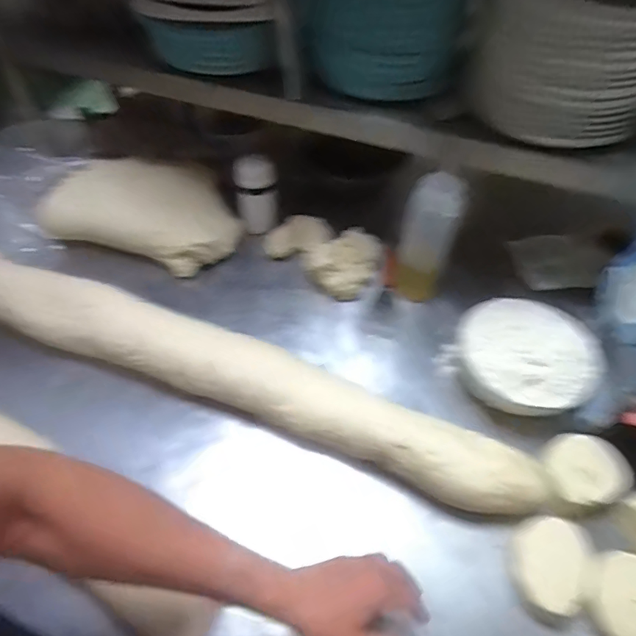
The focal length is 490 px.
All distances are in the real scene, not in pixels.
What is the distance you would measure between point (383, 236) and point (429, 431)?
55.9cm

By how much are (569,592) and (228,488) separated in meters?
0.45

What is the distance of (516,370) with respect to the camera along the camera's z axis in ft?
2.29

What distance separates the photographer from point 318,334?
847 millimetres

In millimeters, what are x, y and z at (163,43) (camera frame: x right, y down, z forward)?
(-253, -450, 778)

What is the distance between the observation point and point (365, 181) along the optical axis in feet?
3.14

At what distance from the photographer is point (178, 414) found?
2.419 feet

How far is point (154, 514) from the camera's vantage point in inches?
15.45

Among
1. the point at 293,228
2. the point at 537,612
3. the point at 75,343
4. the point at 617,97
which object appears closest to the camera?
the point at 537,612

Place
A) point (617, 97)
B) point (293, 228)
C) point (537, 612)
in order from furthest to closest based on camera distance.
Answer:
point (293, 228) > point (617, 97) > point (537, 612)

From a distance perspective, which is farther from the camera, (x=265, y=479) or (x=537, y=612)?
(x=265, y=479)

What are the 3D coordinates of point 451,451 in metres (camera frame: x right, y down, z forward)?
(0.170, 0.170, 0.627)

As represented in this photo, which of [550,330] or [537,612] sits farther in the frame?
[550,330]

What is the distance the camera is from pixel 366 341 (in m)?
0.85

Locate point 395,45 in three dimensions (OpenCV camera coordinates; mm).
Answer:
(120, -422, 744)

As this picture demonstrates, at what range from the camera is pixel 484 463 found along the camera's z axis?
62.5 cm

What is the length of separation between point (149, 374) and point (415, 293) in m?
0.49

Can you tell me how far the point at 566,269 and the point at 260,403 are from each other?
0.66 m

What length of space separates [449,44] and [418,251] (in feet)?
1.04

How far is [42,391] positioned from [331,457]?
0.49m

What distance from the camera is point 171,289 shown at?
0.91m

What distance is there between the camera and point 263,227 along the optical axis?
0.99 m
